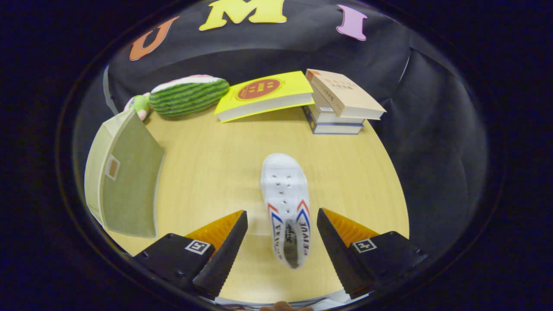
<question>Is the surface at column 257, row 106 more remote from the camera than the wooden table seen at column 207, row 163?</question>
<answer>Yes</answer>
<question>From where this photo was taken, how far away is the yellow book seen at column 263, row 95, in millimetres? Use a full sentence.</question>
<answer>The yellow book seen at column 263, row 95 lies at roughly 324 millimetres from the camera.</answer>
<question>Please report the distance between the lens and the watermelon-shaped plush seen at column 188, row 95. Report lengths in millimetres. Use a full sentence.</question>
<answer>In camera coordinates, the watermelon-shaped plush seen at column 188, row 95 has a depth of 291 millimetres.</answer>
<question>Tell which is farther away: the surface at column 206, row 155 or the white canvas shoe seen at column 286, row 203. Use a full sentence.</question>
<answer>Between the surface at column 206, row 155 and the white canvas shoe seen at column 286, row 203, the greater distance from the camera belongs to the surface at column 206, row 155.</answer>
<question>how far away is the surface at column 395, row 185 from the camera in this shot
Report lengths in millimetres. Use a full sentence.</question>
<answer>The surface at column 395, row 185 sits 309 millimetres from the camera.</answer>
